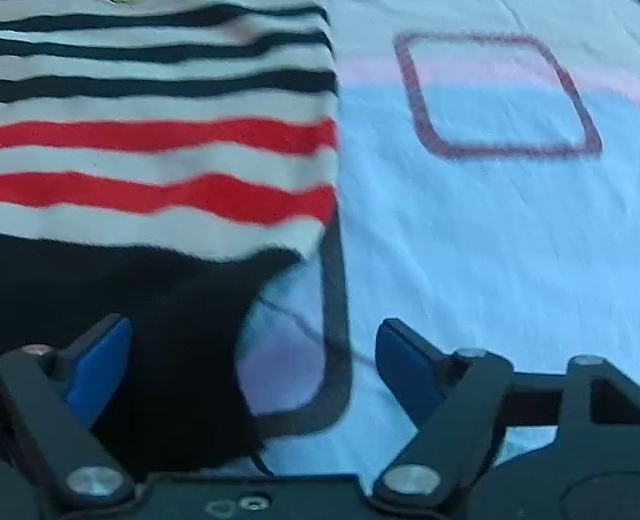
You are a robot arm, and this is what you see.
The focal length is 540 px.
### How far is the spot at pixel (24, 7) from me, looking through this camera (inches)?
11.1 inches

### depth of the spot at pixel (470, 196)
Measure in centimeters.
22.2 centimeters

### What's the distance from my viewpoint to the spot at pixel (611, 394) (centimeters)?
8.2 centimeters

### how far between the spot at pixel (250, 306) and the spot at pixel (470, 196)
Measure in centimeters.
10.8 centimeters

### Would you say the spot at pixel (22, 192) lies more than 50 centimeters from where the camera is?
no

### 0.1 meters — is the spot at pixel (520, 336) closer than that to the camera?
no

